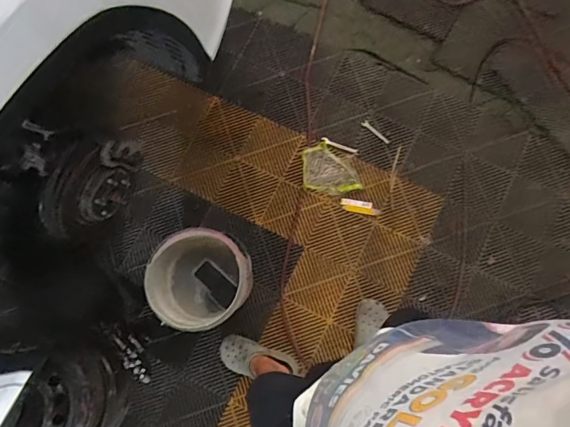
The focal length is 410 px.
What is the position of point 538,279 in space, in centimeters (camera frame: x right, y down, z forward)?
(90.3, 23.6, 140.4)

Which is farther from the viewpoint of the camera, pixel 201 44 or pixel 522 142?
pixel 522 142

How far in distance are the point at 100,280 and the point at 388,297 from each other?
104.5 cm

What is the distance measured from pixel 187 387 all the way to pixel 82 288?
521mm

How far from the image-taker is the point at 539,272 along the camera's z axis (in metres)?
1.410

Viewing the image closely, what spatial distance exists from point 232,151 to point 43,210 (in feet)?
2.280

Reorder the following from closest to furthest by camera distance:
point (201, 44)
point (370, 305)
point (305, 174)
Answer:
1. point (201, 44)
2. point (370, 305)
3. point (305, 174)

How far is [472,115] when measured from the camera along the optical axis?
1.550 m

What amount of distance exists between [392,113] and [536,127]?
1.779ft

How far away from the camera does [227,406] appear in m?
1.455

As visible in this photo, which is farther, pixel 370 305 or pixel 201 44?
pixel 370 305

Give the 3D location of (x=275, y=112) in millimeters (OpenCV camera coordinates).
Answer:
(-38, -408, 1648)

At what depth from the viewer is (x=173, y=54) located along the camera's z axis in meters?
1.215

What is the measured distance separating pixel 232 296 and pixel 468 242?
866mm

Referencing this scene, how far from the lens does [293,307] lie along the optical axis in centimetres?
147.0

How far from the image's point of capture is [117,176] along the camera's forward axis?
123.4cm

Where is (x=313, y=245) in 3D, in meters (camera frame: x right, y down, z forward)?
(0.107, 0.119, 1.519)

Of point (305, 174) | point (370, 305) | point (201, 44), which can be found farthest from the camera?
point (305, 174)

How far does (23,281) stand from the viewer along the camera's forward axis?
1.465 m

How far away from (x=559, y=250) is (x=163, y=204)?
1457mm

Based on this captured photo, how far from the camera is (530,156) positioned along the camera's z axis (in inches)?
58.27

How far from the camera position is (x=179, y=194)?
61.34 inches

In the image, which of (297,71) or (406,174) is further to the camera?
(297,71)
